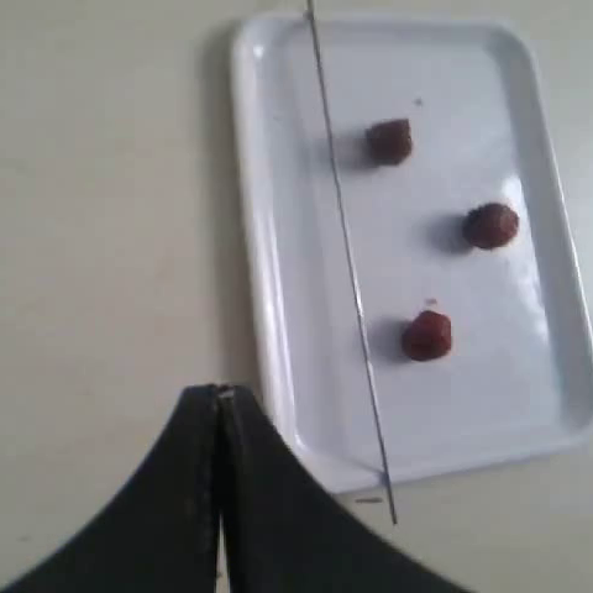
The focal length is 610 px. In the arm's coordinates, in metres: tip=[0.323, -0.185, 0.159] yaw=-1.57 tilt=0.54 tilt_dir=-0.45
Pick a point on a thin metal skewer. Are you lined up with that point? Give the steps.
Thin metal skewer: pixel (316, 46)
Where the gripper would land: (120, 380)
Gap right in the picture ~ 0.109 m
Gap up in the picture ~ 0.186 m
Picture right, in the arm's axes = (cos(yaw), sin(yaw)) = (cos(-1.57), sin(-1.57)) = (0.001, -1.000)
Picture up, in the arm's axes = (-sin(yaw), cos(yaw)) = (1.000, 0.001)
Move = gap right * picture right + gap up * picture up = 0.109 * (0.001, -1.000) + 0.186 * (1.000, 0.001) = (0.186, -0.109) m
Goal = tip + move = (0.323, -0.185) + (0.186, -0.109) = (0.509, -0.294) m
Distance to move = sqrt(0.186**2 + (-0.109)**2) = 0.216 m
Lined up (within 0.02 m)? 0.216 >= 0.02, so no
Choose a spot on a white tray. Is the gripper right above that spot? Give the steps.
White tray: pixel (514, 394)
Where the gripper would land: (120, 380)
Gap right in the picture ~ 0.212 m
Gap up in the picture ~ -0.009 m
Picture right, in the arm's axes = (cos(yaw), sin(yaw)) = (cos(-1.57), sin(-1.57)) = (0.001, -1.000)
Picture up, in the arm's axes = (-sin(yaw), cos(yaw)) = (1.000, 0.001)
Move = gap right * picture right + gap up * picture up = 0.212 * (0.001, -1.000) + (-0.009) * (1.000, 0.001) = (-0.009, -0.212) m
Goal = tip + move = (0.323, -0.185) + (-0.009, -0.212) = (0.314, -0.397) m
Distance to move = sqrt((-0.009)**2 + (-0.212)**2) = 0.212 m
Lined up (within 0.02 m)? 0.212 >= 0.02, so no
